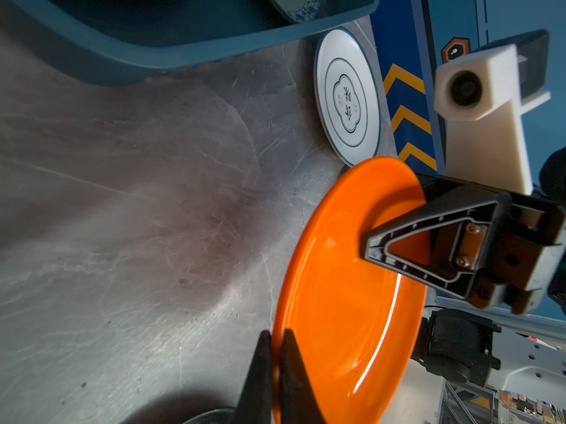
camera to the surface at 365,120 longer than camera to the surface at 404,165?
Yes.
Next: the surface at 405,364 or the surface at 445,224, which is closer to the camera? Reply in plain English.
Measured from the camera, the closer of the surface at 405,364 and the surface at 445,224 is the surface at 445,224.
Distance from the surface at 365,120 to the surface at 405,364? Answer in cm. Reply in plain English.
The distance of the surface at 405,364 from the surface at 365,120 is about 33.1 cm.
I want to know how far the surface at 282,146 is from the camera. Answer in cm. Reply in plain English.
The estimated depth of the surface at 282,146 from the camera is 25.9 cm.
